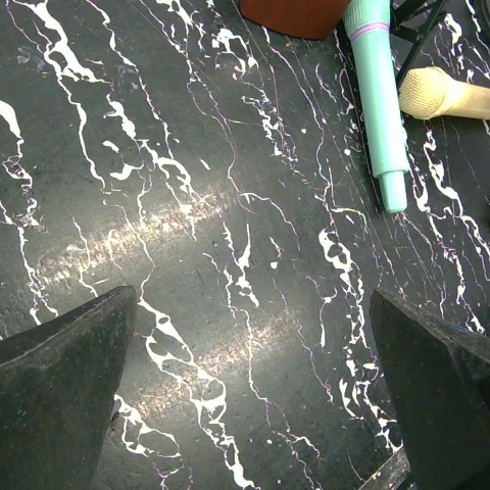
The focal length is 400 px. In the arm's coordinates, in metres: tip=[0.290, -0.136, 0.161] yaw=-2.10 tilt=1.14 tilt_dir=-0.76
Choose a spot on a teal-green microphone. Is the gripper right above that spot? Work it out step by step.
Teal-green microphone: pixel (365, 19)
Where the gripper would land: (161, 314)
Gap right in the image ≈ 0.162 m
Gap up in the image ≈ 0.271 m
Image right, in the arm's axes = (cos(yaw), sin(yaw)) = (cos(-2.10), sin(-2.10)) = (-0.505, -0.863)
Image up, in the arm's axes = (-sin(yaw), cos(yaw)) = (0.863, -0.505)
Move = gap right · image right + gap up · image up = 0.162 · (-0.505, -0.863) + 0.271 · (0.863, -0.505) = (0.152, -0.277) m
Target = tip + move = (0.290, -0.136) + (0.152, -0.277) = (0.442, -0.413) m
Length of the move = √(0.152² + (-0.277)²) = 0.316 m
Lined up (within 0.02 m)? 0.316 ≥ 0.02, so no
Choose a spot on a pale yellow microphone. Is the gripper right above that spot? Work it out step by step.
Pale yellow microphone: pixel (430, 94)
Where the gripper would land: (161, 314)
Gap right in the image ≈ 0.232 m
Gap up in the image ≈ 0.211 m
Image right, in the arm's axes = (cos(yaw), sin(yaw)) = (cos(-2.10), sin(-2.10)) = (-0.505, -0.863)
Image up, in the arm's axes = (-sin(yaw), cos(yaw)) = (0.863, -0.505)
Move = gap right · image right + gap up · image up = 0.232 · (-0.505, -0.863) + 0.211 · (0.863, -0.505) = (0.065, -0.307) m
Target = tip + move = (0.290, -0.136) + (0.065, -0.307) = (0.355, -0.443) m
Length of the move = √(0.065² + (-0.307)²) = 0.314 m
Lined up (within 0.02 m)? 0.314 ≥ 0.02, so no
